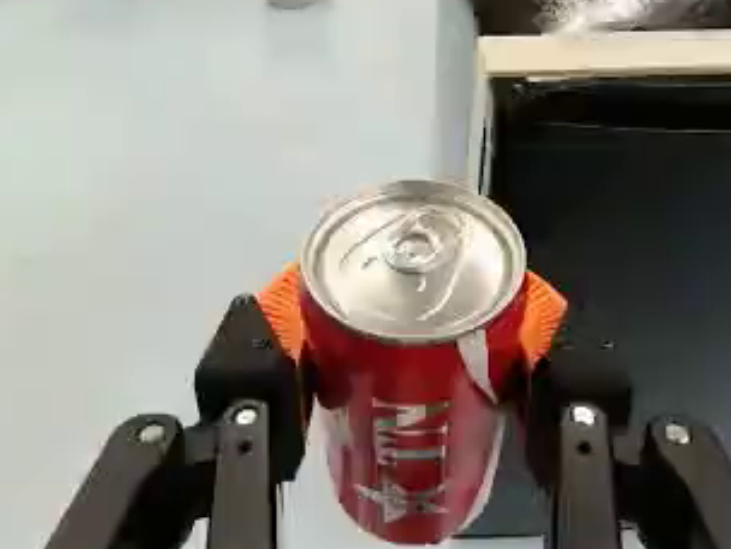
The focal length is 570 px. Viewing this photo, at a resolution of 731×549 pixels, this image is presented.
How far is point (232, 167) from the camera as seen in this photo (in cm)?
155.7

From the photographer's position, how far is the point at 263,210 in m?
1.44

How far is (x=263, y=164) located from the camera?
61.33 inches

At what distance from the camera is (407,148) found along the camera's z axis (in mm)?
1567

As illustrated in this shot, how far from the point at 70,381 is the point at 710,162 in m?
1.15

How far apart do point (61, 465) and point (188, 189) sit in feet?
2.28

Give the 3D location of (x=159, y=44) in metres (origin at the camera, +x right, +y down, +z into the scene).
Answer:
(-0.737, -0.822, 2.022)

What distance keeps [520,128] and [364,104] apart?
56.17 inches

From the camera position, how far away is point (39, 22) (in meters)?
2.17

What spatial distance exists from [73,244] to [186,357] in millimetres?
456

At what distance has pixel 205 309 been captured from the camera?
1.26 meters

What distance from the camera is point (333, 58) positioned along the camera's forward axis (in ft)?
6.26

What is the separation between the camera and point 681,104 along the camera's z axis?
0.36 m

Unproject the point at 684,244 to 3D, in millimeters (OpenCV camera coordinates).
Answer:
(248, -23, 429)

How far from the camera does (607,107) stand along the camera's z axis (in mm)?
363

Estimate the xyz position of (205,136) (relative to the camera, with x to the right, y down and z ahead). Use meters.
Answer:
(-0.457, -0.398, 1.648)
